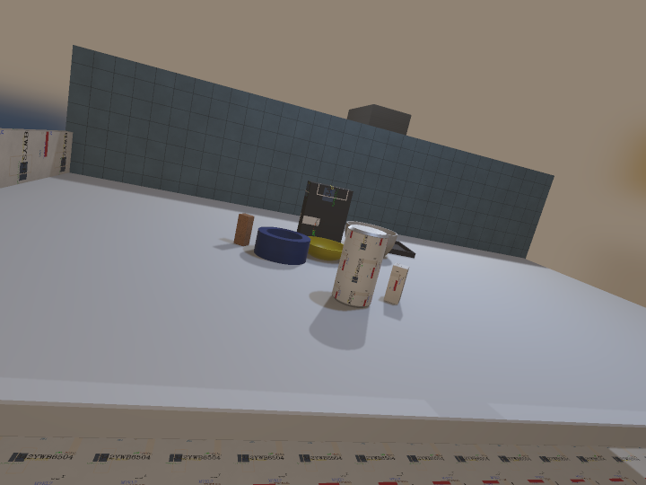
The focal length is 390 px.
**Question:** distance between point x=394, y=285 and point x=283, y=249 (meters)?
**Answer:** 0.224

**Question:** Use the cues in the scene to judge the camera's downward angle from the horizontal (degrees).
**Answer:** 12

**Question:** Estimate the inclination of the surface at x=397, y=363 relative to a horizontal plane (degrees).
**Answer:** 0

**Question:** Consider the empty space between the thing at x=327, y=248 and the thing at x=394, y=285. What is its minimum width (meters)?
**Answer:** 0.170

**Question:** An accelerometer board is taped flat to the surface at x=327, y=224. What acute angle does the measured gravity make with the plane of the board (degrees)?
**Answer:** 0

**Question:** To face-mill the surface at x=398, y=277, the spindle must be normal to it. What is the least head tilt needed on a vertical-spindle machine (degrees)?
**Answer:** 90

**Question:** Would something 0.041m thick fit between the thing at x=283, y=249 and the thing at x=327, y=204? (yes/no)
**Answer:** Yes.

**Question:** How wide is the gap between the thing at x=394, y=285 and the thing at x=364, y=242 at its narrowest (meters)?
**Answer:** 0.039

